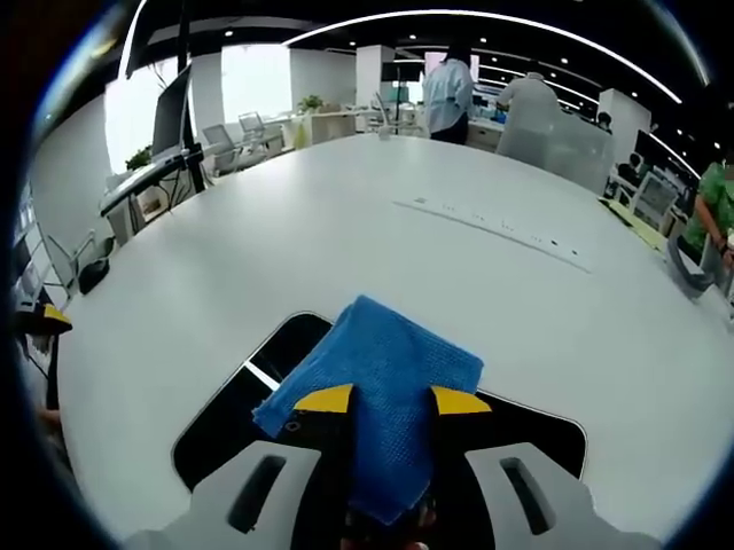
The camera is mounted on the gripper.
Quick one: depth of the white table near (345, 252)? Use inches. 9.6 inches.
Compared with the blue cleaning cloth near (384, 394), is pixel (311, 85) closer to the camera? No.
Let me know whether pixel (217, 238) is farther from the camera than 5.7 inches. Yes.
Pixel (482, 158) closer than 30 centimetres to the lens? No.
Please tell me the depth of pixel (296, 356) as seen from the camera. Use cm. 15.1 centimetres.
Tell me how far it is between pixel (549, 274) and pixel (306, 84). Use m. 6.421 metres.
